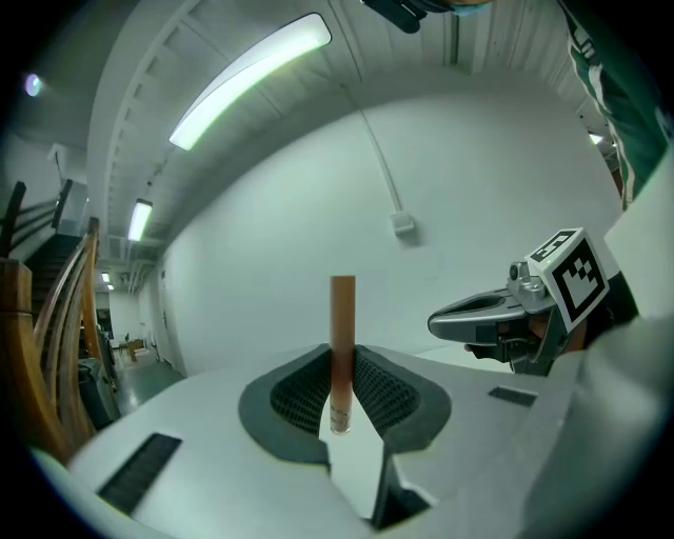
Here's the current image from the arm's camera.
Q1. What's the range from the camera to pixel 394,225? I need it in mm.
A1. Around 664 mm.

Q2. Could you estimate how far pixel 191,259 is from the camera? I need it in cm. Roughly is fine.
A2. Around 146 cm.

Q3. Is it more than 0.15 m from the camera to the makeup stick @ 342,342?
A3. No.

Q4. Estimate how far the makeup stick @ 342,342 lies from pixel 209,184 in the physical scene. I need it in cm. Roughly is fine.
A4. Around 225 cm.

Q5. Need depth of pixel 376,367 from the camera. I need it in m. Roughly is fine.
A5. Around 0.08 m.

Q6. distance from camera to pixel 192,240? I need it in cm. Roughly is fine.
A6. Around 148 cm.

